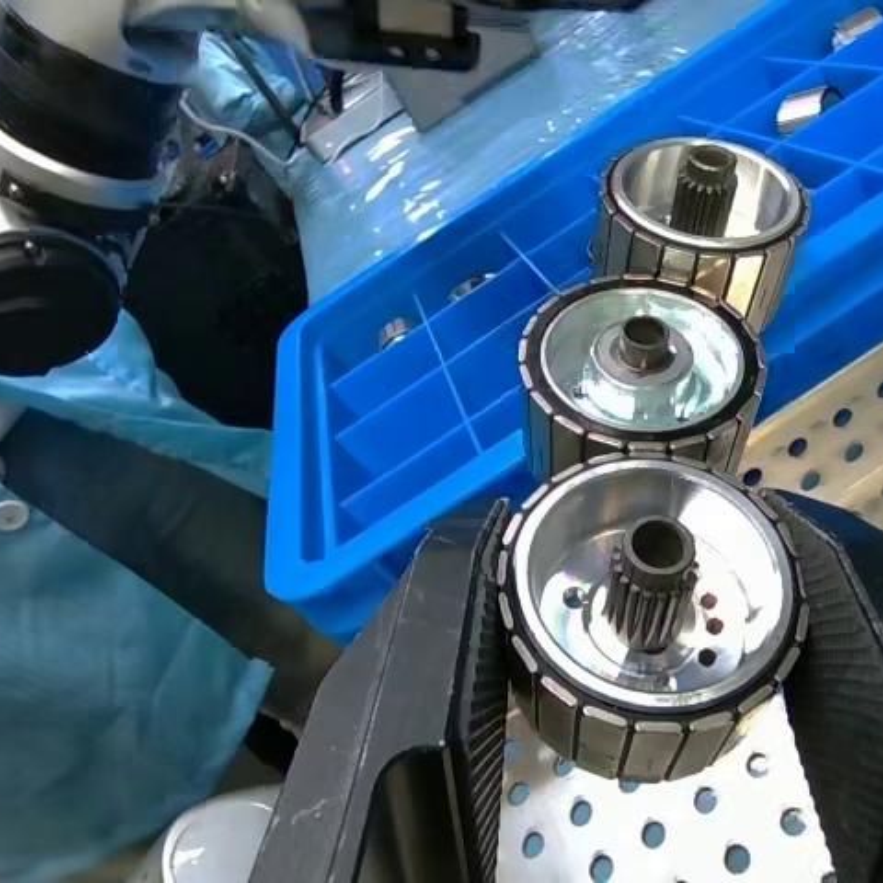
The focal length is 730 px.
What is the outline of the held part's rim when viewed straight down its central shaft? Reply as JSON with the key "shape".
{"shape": "circle"}
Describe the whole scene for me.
Three cup-shaped metal parts with central shafts stand in a row, and the nearest is between two black gripper fingers. Behind them is a blue container divided into compartments, some with small metal rings in them. A perforated metal surface lies below, and parts of a robot arm and light blue sheeting are visible on the left.
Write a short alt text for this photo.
A black gripper holds a round metal part with a toothed shaft in front of a blue compartmented container.
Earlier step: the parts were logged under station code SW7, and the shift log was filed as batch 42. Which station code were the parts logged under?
The parts were logged under station code SW7.
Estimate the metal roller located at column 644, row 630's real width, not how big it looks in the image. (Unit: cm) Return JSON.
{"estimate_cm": 3.3}
